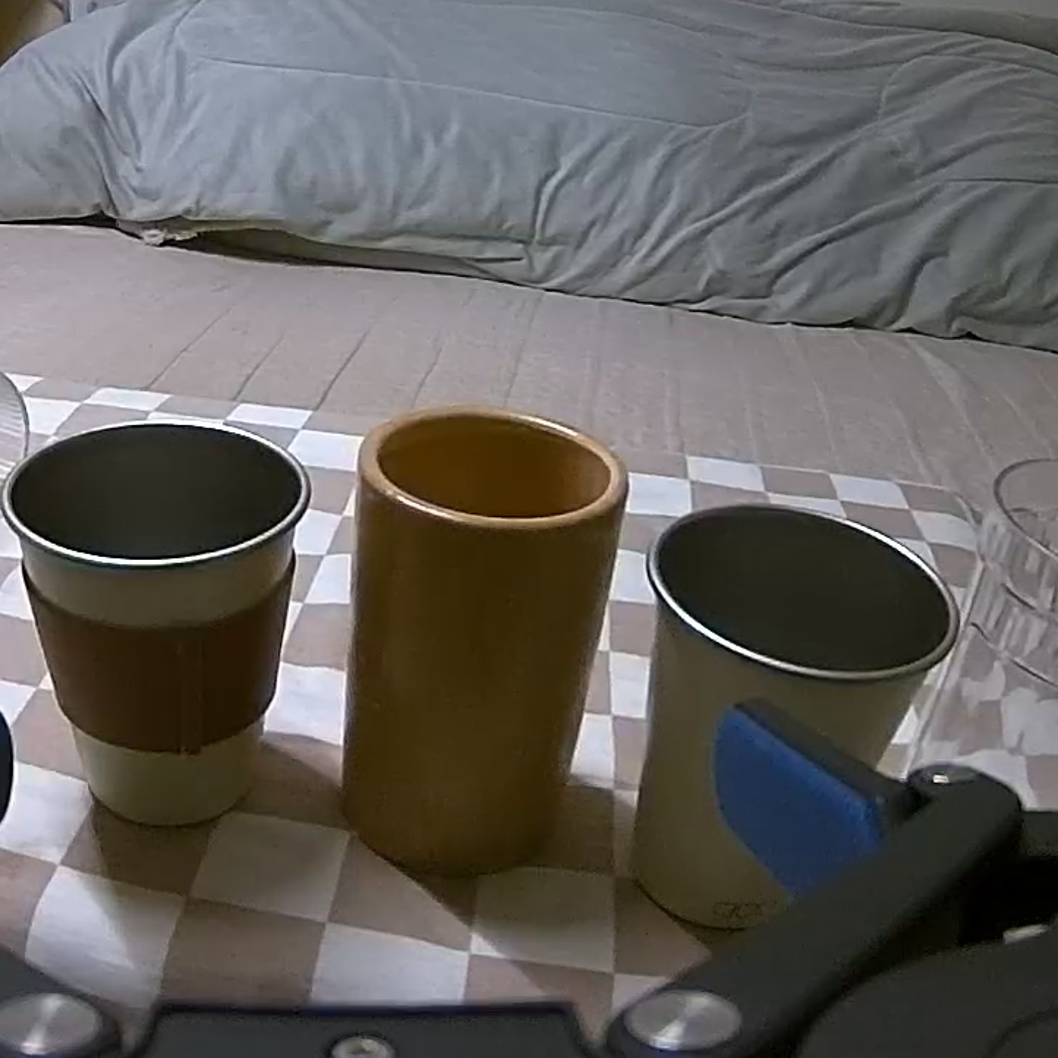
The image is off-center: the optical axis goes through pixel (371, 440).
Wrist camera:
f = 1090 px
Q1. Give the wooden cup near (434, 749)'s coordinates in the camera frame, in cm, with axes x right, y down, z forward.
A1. 1.6, 8.2, 28.2

